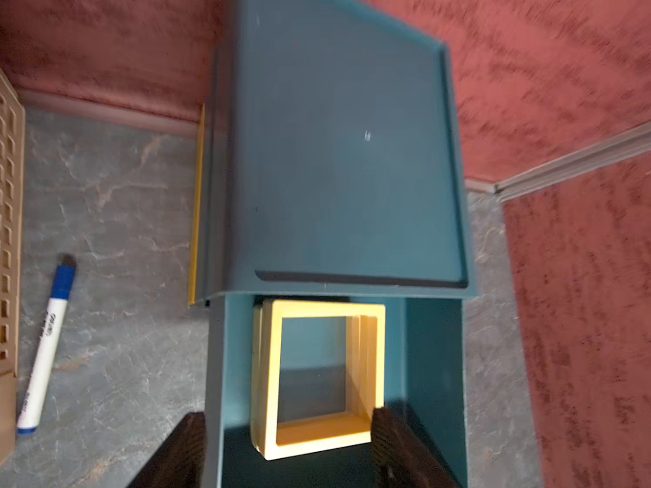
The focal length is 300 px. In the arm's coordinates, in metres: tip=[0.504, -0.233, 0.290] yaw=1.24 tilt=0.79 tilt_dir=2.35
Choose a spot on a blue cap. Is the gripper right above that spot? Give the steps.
Blue cap: at (63, 276)
Going straight down, the gripper lands at: (192, 355)
Error right in the picture ≈ -0.128 m
Error up in the picture ≈ 0.075 m
Picture right, in the arm's axes = (cos(yaw), sin(yaw)) = (cos(1.24), sin(1.24)) = (0.325, 0.946)
Picture up, in the arm's axes = (-sin(yaw), cos(yaw)) = (-0.946, 0.325)
Move = error right × picture right + error up × picture up = -0.128 × (0.325, 0.946) + 0.075 × (-0.946, 0.325) = (-0.113, -0.097) m
Target = tip + move = (0.504, -0.233) + (-0.113, -0.097) = (0.391, -0.330) m
Length of the move = √((-0.113)² + (-0.097)²) = 0.149 m
Lined up (within 0.02 m)? 0.149 ≥ 0.02, so no
